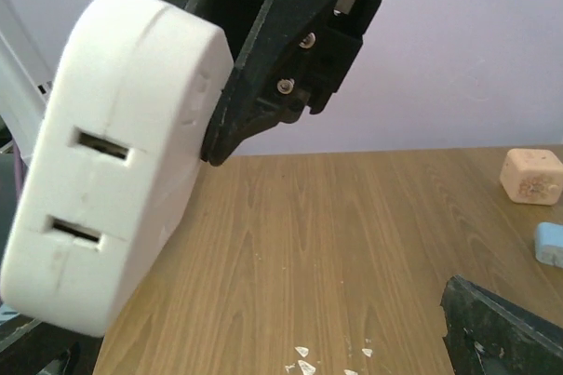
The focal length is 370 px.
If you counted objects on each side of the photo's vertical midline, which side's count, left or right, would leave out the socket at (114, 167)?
Right.
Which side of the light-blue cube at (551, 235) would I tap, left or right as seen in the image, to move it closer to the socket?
Right.
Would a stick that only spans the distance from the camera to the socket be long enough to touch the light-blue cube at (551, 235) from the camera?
No.
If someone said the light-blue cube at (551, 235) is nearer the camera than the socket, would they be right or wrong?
Wrong.
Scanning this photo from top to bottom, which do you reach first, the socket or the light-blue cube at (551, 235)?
The socket.
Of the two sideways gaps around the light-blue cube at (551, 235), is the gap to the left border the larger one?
Yes.
